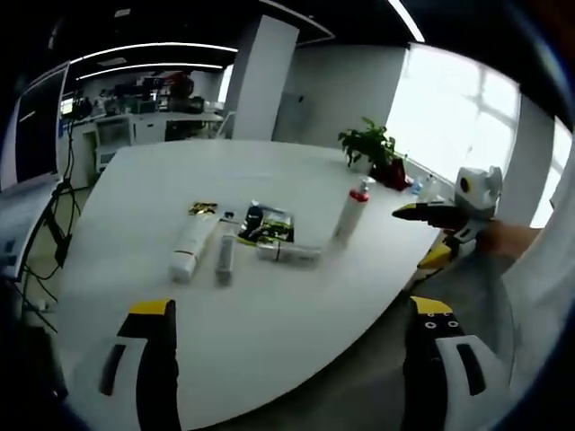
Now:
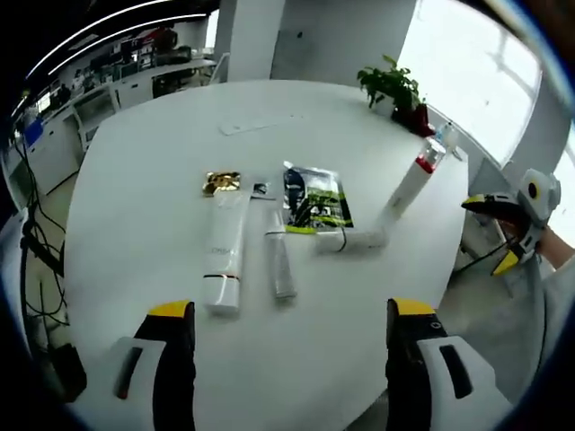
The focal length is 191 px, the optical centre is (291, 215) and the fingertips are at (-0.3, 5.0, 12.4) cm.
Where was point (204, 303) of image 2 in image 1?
[169, 265]
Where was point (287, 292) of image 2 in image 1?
[225, 269]
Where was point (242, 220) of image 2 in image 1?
[209, 229]
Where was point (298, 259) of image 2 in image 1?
[244, 261]
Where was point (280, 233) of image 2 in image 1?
[231, 237]
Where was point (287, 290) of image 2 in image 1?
[225, 267]
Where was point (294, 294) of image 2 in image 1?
[229, 271]
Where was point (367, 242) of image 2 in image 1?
[299, 254]
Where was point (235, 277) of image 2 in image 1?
[194, 256]
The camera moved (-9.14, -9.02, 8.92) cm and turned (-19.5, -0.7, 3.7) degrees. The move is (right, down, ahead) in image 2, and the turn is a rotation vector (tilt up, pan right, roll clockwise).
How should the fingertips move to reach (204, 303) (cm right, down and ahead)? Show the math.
Same point in image 1: (169, 265)
Lens distortion: large, but it has little effect on this depth
Without the rotation = (169, 265) rotated by (19.5, 0.7, -3.7) degrees = (178, 206)
Shift in y = 206 - 303 = -97 px
Pixels from centre = 206 - 215 = -9 px
Depth = (focal length * move down - pixels from centre * move ahead) / shift = (191 * (-9.02) - (-9) * 8.92) / (-97) = (-1722.82 - (-80.28)) / (-97) = -1642.54 / (-97) = 16.9 cm
Right of the camera: about -9.1 cm
Down from the camera: about 9.1 cm
Offset = (right, down, depth) - fingertips = (-9.1, 9.1, 16.9) - (-0.3, 5.0, 12.4) = (-8.8, 4.1, 4.5) cm
Between the fingers? no
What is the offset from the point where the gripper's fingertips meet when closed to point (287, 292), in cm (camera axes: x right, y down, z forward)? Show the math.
Same point in image 1: (225, 269)
Lens distortion: small
Without the rotation = (225, 269) rotated by (19.5, 0.7, -3.7) degrees = (232, 206)
Shift in y = 206 - 292 = -86 px
Pixels from centre = 206 - 215 = -9 px
Depth = (focal length * move down - pixels from centre * move ahead) / shift = (191 * (-9.02) - (-9) * 8.92) / (-86) = (-1722.82 - (-80.28)) / (-86) = -1642.54 / (-86) = 19.1 cm
Right of the camera: about -0.4 cm
Down from the camera: about 8.1 cm
Offset = (right, down, depth) - fingertips = (-0.4, 8.1, 19.1) - (-0.3, 5.0, 12.4) = (-0.1, 3.1, 6.7) cm
Between the fingers? no
